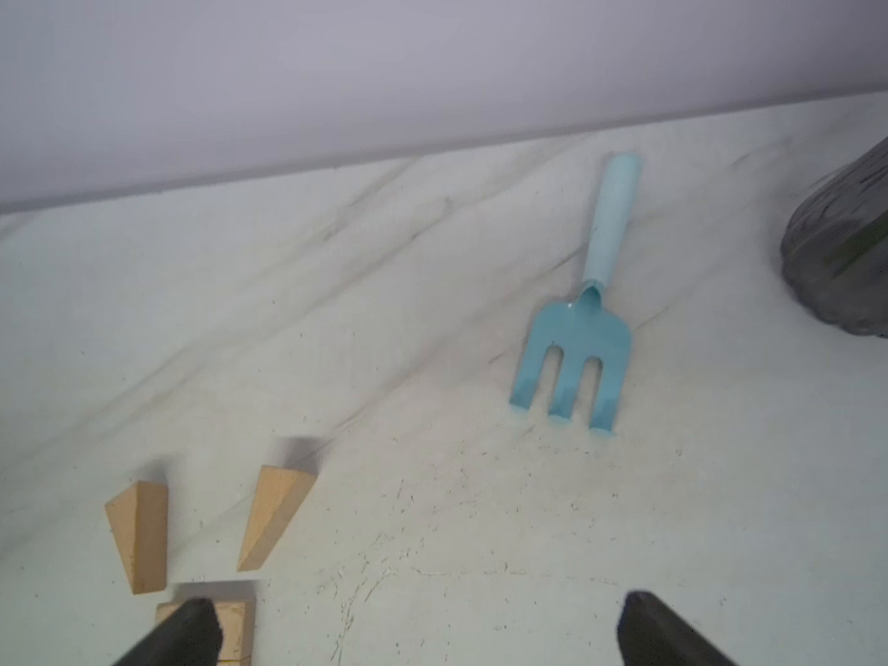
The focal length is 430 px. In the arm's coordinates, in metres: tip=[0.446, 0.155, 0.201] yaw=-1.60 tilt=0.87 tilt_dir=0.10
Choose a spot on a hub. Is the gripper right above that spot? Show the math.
Hub: at (235, 630)
Spot straight below the gripper: (460, 590)
Error right in the picture ≈ -0.135 m
Error up in the picture ≈ -0.022 m
Picture right, in the arm's axes = (cos(yaw), sin(yaw)) = (cos(-1.60), sin(-1.60)) = (-0.029, -1.000)
Picture up, in the arm's axes = (-sin(yaw), cos(yaw)) = (1.000, -0.029)
Move = error right * picture right + error up * picture up = -0.135 * (-0.029, -1.000) + (-0.022) * (1.000, -0.029) = (-0.018, 0.136) m
New position = tip + move = (0.446, 0.155) + (-0.018, 0.136) = (0.428, 0.291) m
Distance to move = sqrt((-0.018)^2 + 0.136^2) = 0.137 m
Lined up (within 0.02 m)? 0.137 >= 0.02, so no
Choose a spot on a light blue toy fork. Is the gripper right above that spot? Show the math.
Light blue toy fork: at (577, 357)
Spot straight below the gripper: (460, 590)
Error right in the picture ≈ 0.083 m
Error up in the picture ≈ 0.135 m
Picture right, in the arm's axes = (cos(yaw), sin(yaw)) = (cos(-1.60), sin(-1.60)) = (-0.029, -1.000)
Picture up, in the arm's axes = (-sin(yaw), cos(yaw)) = (1.000, -0.029)
Move = error right * picture right + error up * picture up = 0.083 * (-0.029, -1.000) + 0.135 * (1.000, -0.029) = (0.133, -0.087) m
New position = tip + move = (0.446, 0.155) + (0.133, -0.087) = (0.579, 0.068) m
Distance to move = sqrt(0.133^2 + (-0.087)^2) = 0.159 m
Lined up (within 0.02 m)? 0.159 >= 0.02, so no
